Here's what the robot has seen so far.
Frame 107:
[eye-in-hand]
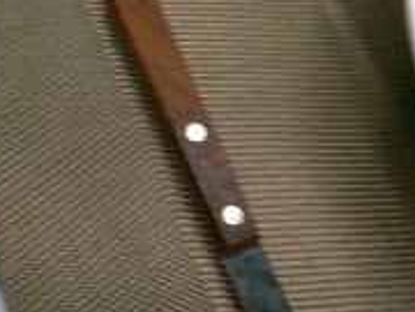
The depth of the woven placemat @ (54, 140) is 15.6 cm.
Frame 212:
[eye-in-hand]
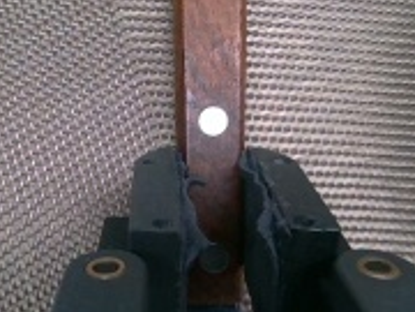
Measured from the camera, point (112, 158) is 11.4 cm away.
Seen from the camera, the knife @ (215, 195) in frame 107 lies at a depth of 15.3 cm.
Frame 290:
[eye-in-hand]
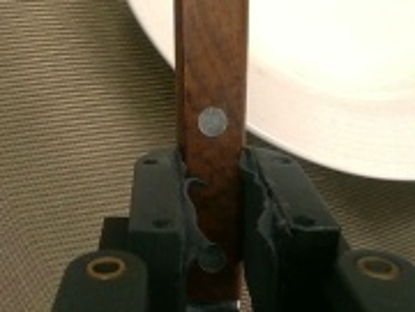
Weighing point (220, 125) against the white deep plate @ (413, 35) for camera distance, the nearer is point (220, 125).
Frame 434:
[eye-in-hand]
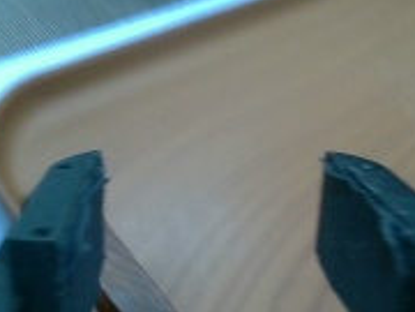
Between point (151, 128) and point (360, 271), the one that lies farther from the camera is point (151, 128).
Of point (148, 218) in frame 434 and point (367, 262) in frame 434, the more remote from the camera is point (148, 218) in frame 434.
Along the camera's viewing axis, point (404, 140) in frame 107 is 18.4 cm out.
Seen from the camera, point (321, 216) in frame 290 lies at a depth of 7.2 cm.
